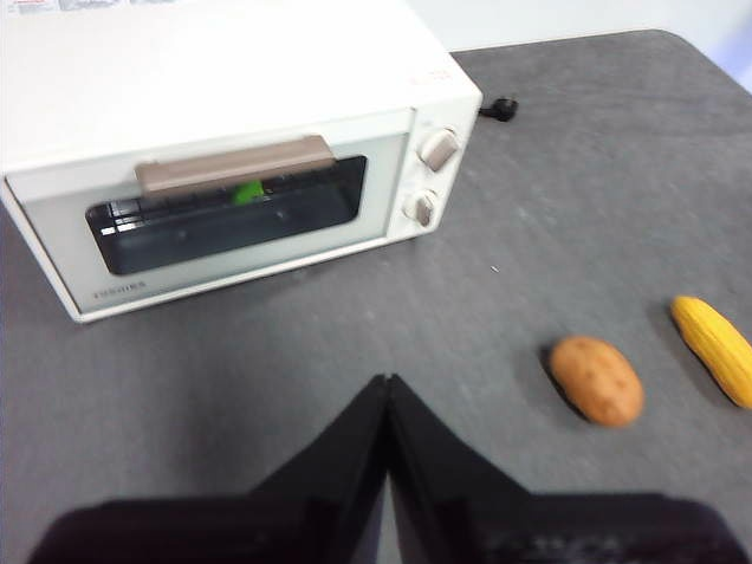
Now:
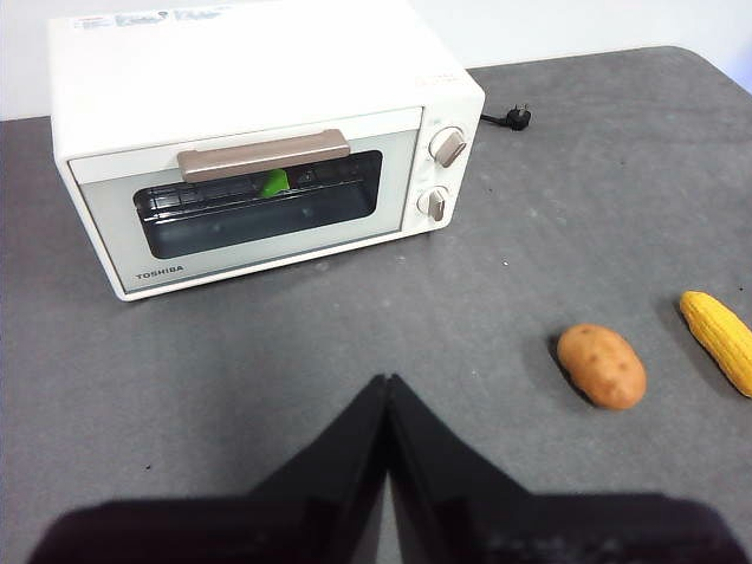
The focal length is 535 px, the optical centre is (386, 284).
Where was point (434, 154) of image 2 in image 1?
[424, 157]
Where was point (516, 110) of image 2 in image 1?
[502, 100]
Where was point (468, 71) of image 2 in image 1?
[453, 57]
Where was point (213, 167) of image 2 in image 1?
[176, 181]
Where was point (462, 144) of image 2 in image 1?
[454, 148]
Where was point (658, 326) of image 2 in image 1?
[650, 334]
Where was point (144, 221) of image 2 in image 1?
[99, 236]
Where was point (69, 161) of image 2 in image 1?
[7, 179]
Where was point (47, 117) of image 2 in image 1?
out of view
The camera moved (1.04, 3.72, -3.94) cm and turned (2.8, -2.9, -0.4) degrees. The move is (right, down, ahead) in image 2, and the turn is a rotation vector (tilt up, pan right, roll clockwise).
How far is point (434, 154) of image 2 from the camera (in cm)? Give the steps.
In image 1: (424, 157)
Lens distortion: small
Corrected for the turn = (424, 157) rotated by (-2.8, 2.9, 0.4) degrees = (452, 184)
Disparity in y = 184 - 154 = 30 px
Pixels from centre = 184 - 284 = -100 px
Depth = (focal length * move down - pixels from centre * move ahead) / disparity = (535 * 3.72 - (-100) * (-3.94)) / 30 = (1990.2 - 394) / 30 = 1596.2 / 30 = 53.2 cm
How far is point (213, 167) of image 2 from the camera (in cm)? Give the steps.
In image 1: (176, 181)
Lens distortion: small
Corrected for the turn = (176, 181) rotated by (-2.8, 2.9, 0.4) degrees = (209, 208)
Disparity in y = 208 - 167 = 41 px
Pixels from centre = 208 - 284 = -76 px
Depth = (focal length * move down - pixels from centre * move ahead) / disparity = (535 * 3.72 - (-76) * (-3.94)) / 41 = (1990.2 - 299.44) / 41 = 1690.76 / 41 = 41.2 cm
